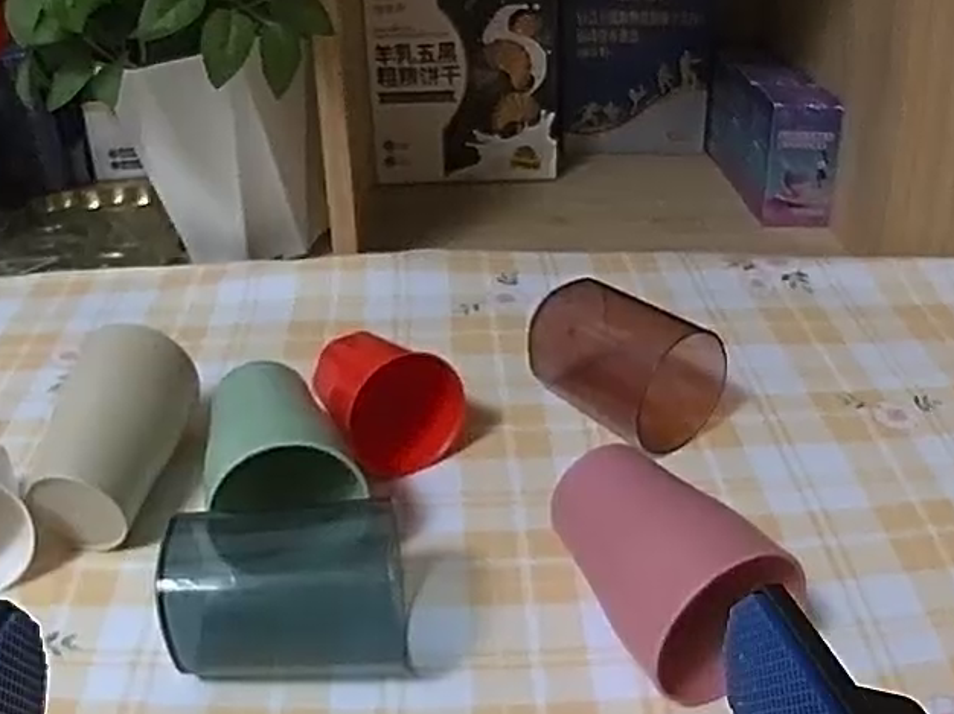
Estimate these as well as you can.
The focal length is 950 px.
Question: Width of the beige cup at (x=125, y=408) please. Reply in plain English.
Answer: I'd estimate 6.3 centimetres.

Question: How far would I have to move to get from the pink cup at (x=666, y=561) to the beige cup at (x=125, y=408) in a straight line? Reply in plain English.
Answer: Straight line: 26.4 centimetres.

